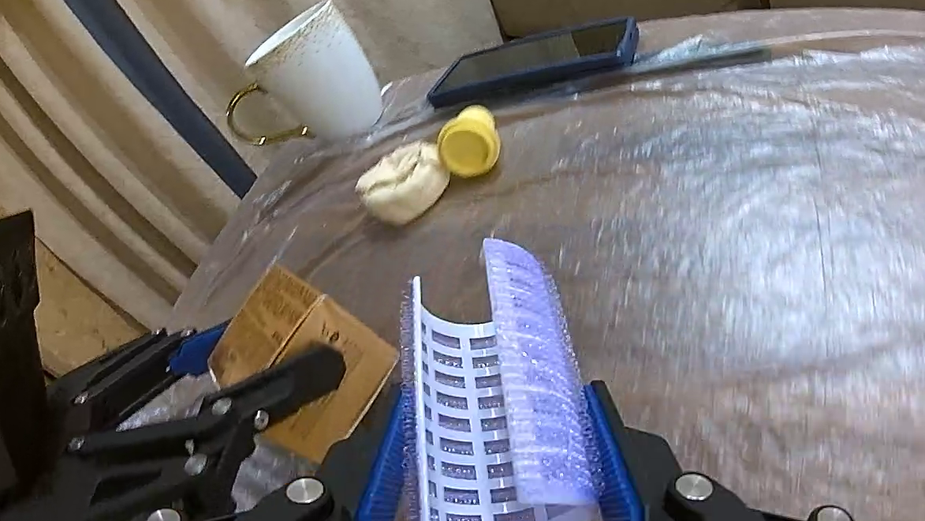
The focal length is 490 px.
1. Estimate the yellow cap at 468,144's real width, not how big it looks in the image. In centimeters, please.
3.5 cm.
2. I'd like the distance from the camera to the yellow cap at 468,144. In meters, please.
0.271 m.
